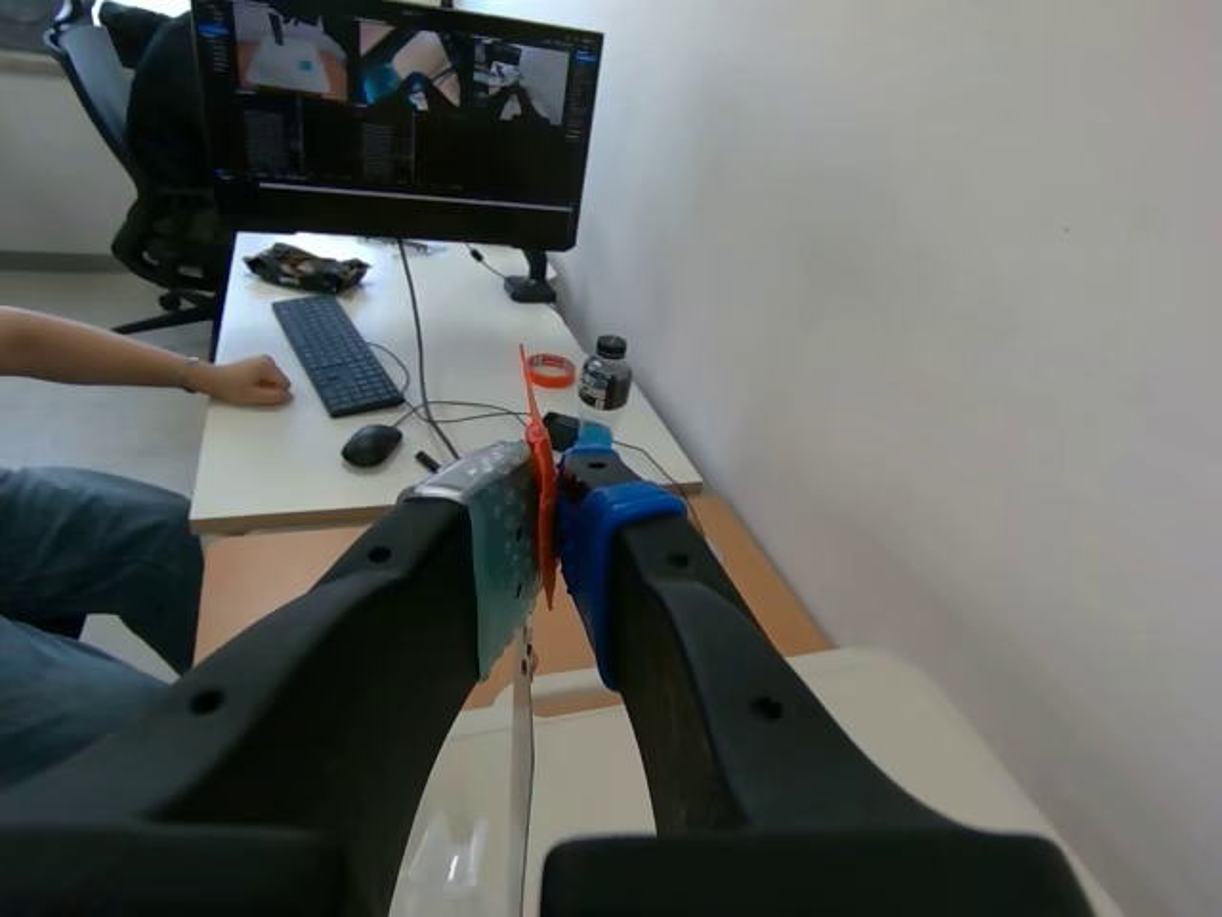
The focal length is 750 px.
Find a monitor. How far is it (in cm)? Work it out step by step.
Pixel: (392, 115)
Edges: (201, 90), (587, 157)
Size in the image = sqrt((587 - 201)^2 + (157 - 90)^2) = 392 px
True size: about 59.7 cm
Distance from the camera = focal length * true size / size in the image = 750 * 59.7 / 392 = 114.2 cm
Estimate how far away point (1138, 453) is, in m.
0.558
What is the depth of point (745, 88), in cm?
101.3
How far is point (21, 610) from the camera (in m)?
1.007
